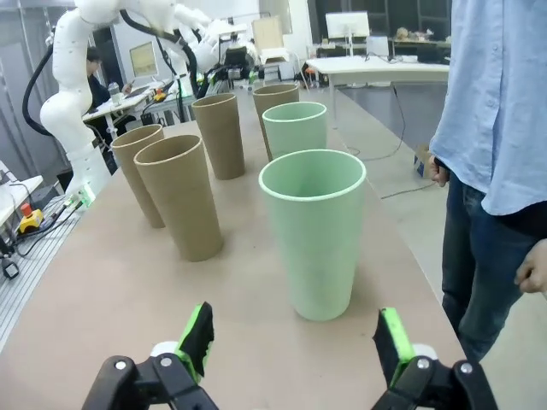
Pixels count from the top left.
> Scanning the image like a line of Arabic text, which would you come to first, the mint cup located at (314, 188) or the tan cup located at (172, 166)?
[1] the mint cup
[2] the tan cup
1
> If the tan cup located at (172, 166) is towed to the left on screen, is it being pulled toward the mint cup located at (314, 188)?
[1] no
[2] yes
1
